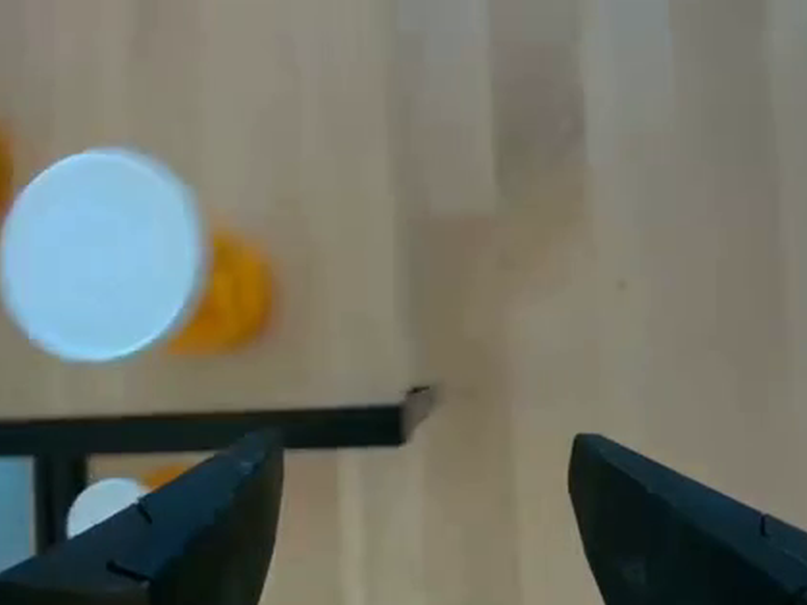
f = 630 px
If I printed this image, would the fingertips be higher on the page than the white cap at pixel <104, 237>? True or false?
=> False.
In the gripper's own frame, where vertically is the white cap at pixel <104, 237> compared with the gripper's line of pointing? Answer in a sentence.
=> That's 0.03 metres up, gripper frame.
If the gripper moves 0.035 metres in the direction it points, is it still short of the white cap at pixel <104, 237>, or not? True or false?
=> True
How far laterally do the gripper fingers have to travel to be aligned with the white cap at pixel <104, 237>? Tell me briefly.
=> About 0.07 metres to the left.
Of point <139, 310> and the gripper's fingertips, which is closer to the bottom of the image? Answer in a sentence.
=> The gripper's fingertips are nearer the bottom of the image than point <139, 310>.
